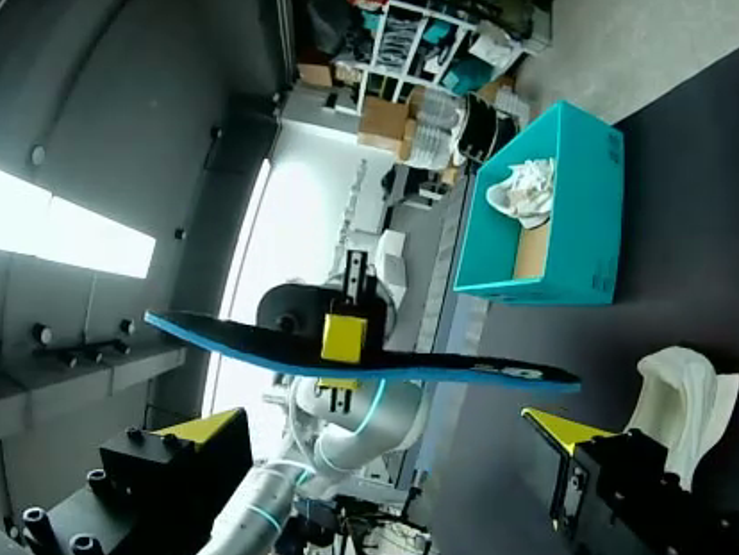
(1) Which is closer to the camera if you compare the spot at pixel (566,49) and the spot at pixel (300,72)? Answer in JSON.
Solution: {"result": "spot at pixel (566,49)"}
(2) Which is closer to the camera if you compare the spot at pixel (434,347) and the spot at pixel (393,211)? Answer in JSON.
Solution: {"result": "spot at pixel (434,347)"}
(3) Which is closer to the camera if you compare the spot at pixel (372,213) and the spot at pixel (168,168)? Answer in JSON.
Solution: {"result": "spot at pixel (168,168)"}
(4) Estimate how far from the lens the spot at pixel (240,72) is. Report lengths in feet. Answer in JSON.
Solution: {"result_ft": 13.7}
